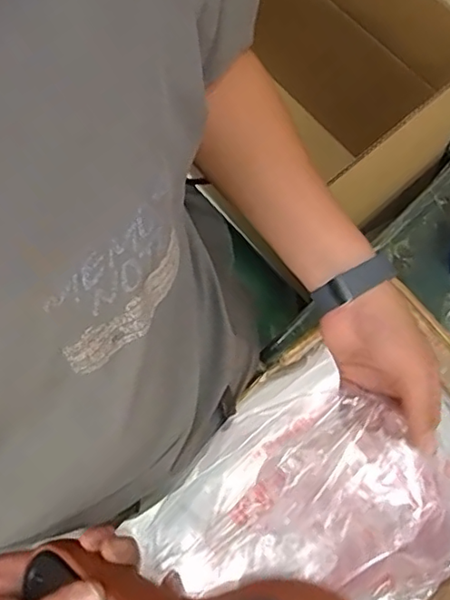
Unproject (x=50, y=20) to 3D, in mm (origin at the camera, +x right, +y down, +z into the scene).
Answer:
(-58, -94, 188)

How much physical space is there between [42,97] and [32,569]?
326 mm

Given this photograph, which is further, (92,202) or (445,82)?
(445,82)

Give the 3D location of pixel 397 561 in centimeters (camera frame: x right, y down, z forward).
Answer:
(20.0, 29.5, 65.1)

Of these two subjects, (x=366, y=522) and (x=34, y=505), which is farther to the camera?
(x=366, y=522)

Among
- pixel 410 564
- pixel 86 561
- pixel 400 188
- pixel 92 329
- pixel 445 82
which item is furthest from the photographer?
pixel 400 188

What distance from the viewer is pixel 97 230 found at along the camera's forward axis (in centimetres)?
24.6

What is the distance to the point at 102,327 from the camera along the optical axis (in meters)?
0.28

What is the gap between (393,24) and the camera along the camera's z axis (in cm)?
74.1

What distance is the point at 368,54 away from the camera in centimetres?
83.3

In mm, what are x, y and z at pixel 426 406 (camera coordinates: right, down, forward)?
(150, 77, 408)

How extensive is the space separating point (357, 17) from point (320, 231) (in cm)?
54.8

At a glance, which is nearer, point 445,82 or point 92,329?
point 92,329

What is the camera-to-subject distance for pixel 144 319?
30.5cm

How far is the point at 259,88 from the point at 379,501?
0.51 meters

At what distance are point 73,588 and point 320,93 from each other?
865mm

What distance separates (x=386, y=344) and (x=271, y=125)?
0.19m

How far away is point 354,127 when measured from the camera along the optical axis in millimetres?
973

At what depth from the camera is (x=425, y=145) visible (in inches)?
33.91

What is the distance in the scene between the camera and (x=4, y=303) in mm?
234

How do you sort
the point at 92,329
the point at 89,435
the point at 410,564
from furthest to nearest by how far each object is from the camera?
1. the point at 410,564
2. the point at 89,435
3. the point at 92,329

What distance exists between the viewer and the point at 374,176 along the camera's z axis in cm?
96.3

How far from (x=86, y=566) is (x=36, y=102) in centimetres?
30.6
